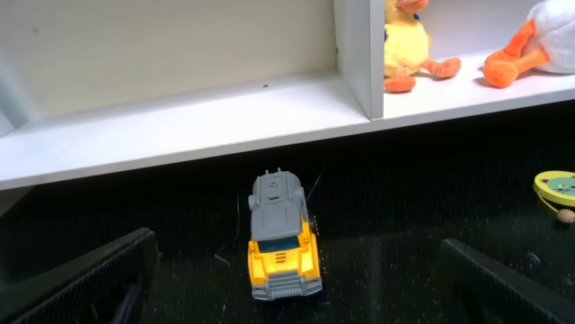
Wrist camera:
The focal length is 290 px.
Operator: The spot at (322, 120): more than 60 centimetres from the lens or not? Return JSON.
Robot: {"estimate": false}
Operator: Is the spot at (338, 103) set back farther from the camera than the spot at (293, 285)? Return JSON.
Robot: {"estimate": true}
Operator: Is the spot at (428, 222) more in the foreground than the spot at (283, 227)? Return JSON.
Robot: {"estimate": false}
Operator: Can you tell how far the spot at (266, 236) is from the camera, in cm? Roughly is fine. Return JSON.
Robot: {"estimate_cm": 22}
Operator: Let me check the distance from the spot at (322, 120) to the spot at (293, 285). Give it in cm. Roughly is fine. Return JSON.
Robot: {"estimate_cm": 17}
